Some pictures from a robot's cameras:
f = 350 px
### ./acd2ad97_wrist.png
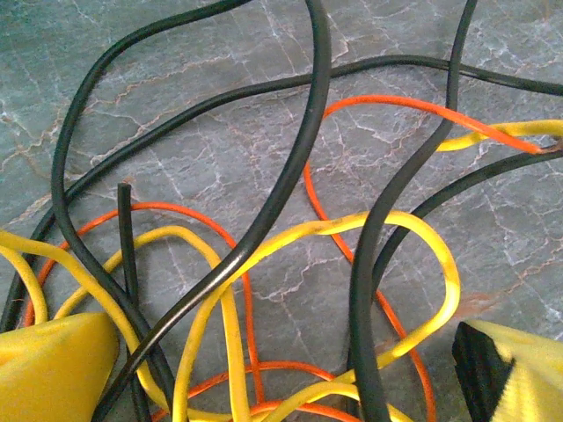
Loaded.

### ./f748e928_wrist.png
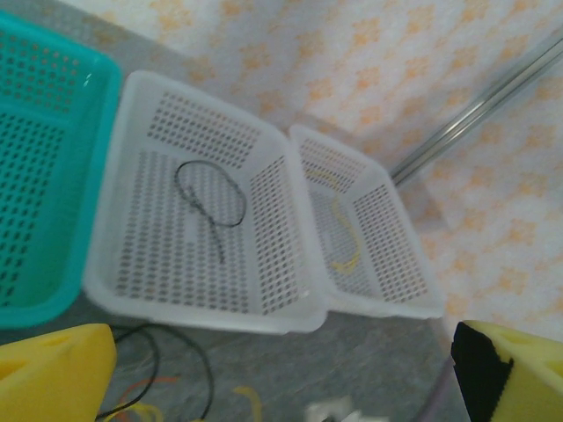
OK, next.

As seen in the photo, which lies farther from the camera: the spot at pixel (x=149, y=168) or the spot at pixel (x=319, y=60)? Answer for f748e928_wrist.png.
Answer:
the spot at pixel (x=319, y=60)
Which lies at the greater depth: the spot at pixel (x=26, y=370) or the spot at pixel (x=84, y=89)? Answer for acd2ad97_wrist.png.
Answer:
the spot at pixel (x=84, y=89)
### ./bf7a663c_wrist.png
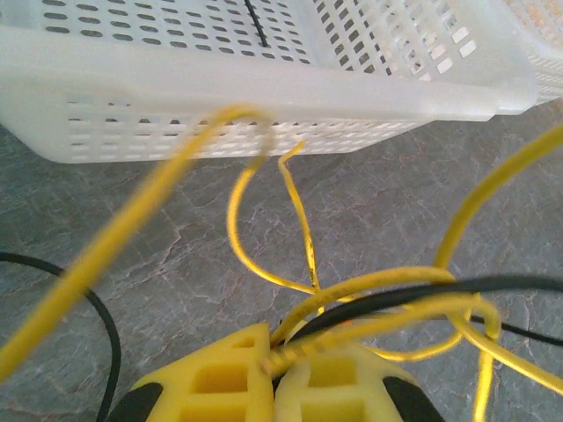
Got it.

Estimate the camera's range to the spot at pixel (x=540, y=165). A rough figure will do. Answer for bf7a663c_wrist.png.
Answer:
15 in
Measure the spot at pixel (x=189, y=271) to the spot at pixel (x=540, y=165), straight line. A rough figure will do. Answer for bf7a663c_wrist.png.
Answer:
16 in
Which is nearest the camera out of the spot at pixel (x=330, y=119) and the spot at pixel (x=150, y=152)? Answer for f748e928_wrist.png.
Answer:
the spot at pixel (x=150, y=152)
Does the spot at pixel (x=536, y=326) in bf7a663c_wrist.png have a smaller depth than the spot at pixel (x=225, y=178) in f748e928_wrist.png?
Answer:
yep
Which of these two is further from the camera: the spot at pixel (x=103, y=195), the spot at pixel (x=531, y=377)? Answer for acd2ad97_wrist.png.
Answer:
the spot at pixel (x=103, y=195)
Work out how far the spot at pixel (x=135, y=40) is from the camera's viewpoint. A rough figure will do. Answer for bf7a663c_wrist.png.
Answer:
8 in
